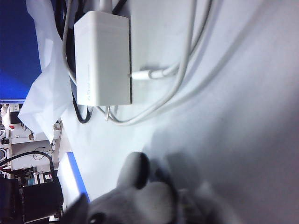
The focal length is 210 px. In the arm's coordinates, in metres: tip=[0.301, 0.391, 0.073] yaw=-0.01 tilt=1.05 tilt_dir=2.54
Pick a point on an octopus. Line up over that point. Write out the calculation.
Octopus: at (149, 198)
Spot straight below the gripper: (195, 177)
Gap right in the picture ≈ -0.005 m
Gap up in the picture ≈ -0.007 m
Picture right, in the arm's axes = (cos(yaw), sin(yaw)) = (cos(-0.01), sin(-0.01)) = (1.000, -0.010)
Picture up, in the arm's axes = (-sin(yaw), cos(yaw)) = (0.010, 1.000)
Move = gap right × picture right + gap up × picture up = -0.005 × (1.000, -0.010) + (-0.007) × (0.010, 1.000) = (-0.005, -0.007) m
Goal = tip + move = (0.301, 0.391) + (-0.005, -0.007) = (0.296, 0.384) m
Distance to move = √((-0.005)² + (-0.007)²) = 0.009 m
Lined up before moving (within 0.02 m)? 0.009 < 0.02, so yes
